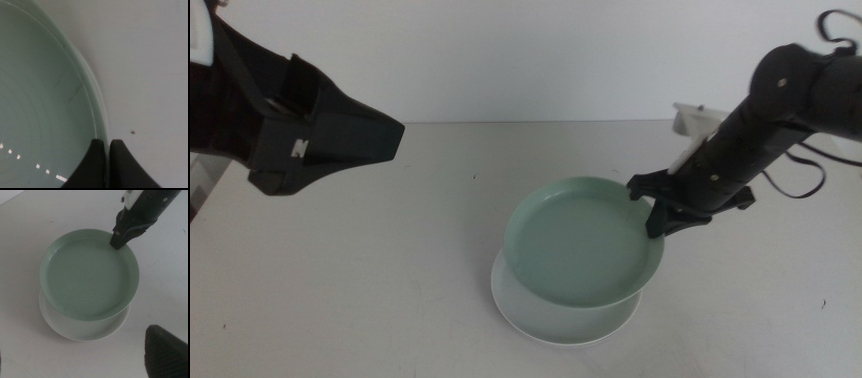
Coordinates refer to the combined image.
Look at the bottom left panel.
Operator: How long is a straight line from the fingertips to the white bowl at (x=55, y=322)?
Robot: 370 millimetres
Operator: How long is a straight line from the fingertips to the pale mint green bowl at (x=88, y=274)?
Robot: 343 millimetres
